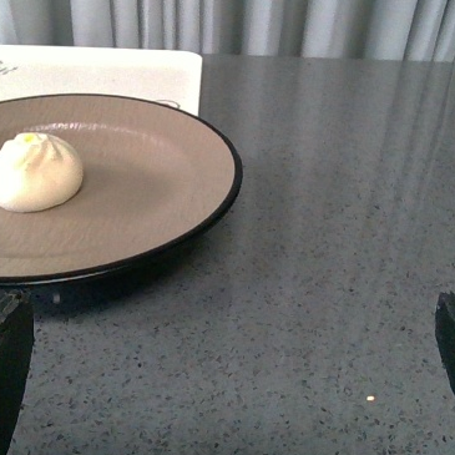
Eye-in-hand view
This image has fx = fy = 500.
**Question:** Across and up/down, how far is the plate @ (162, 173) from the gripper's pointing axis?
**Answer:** left: 23 mm, down: 87 mm

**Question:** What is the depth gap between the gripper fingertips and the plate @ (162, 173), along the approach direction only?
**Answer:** 224 mm

